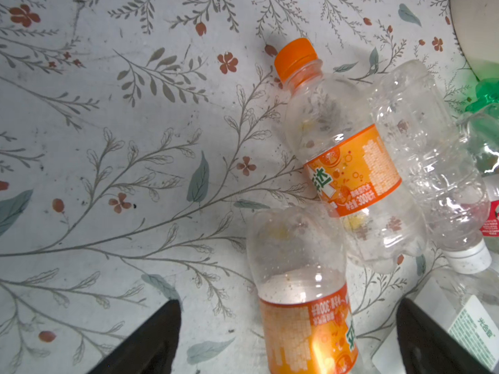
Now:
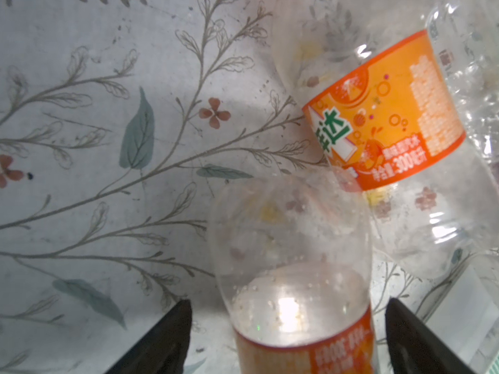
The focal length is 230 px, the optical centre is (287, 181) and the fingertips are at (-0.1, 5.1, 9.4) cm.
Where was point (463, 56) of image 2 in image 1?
[400, 135]
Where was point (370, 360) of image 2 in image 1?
[345, 320]
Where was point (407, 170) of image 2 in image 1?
[365, 203]
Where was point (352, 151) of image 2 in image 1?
[333, 192]
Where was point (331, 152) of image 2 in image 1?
[321, 192]
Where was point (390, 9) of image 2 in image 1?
[351, 114]
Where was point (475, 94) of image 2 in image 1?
[410, 157]
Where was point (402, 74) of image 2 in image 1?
[358, 150]
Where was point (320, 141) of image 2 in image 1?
[314, 185]
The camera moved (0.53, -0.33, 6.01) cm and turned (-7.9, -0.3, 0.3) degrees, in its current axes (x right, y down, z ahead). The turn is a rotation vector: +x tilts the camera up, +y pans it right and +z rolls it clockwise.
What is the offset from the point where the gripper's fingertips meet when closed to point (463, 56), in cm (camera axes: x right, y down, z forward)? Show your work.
Same point in image 1: (400, 135)
Lens distortion: small
Without the rotation = (400, 135) rotated by (7.9, 0.3, -0.3) degrees = (406, 100)
Shift in x = 406 - 463 = -57 px
Pixels from centre = 406 - 287 = 119 px
Depth = (focal length * move right - pixels from centre * move ahead) / shift = (230 * 0.53 - 119 * 6.01) / (-57) = (121.9 - 715.19) / (-57) = -593.29 / (-57) = 10.4 cm
Right of the camera ≈ 8.0 cm
Down from the camera ≈ -5.3 cm
From the fingertips = (right, down, depth) - fingertips = (8.0, -5.3, 10.4) - (-0.1, 5.1, 9.4) = (8.1, -10.4, 1.0) cm
Between the fingers? no
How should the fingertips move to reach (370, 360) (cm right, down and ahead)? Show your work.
Same point in image 1: (345, 320)
Lens distortion: small
Without the rotation = (345, 320) rotated by (7.9, 0.3, -0.3) degrees = (343, 280)
Shift in y = 280 - 360 = -80 px
Pixels from centre = 280 - 181 = 99 px
Depth = (focal length * move down - pixels from centre * move ahead) / shift = (230 * (-0.33) - 99 * 6.01) / (-80) = (-75.9 - 594.99) / (-80) = -670.89 / (-80) = 8.4 cm
Right of the camera ≈ 3.0 cm
Down from the camera ≈ 6.1 cm
From the fingertips = (right, down, depth) - fingertips = (3.0, 6.1, 8.4) - (-0.1, 5.1, 9.4) = (3.1, 1.0, -1.0) cm
Between the fingers? maybe
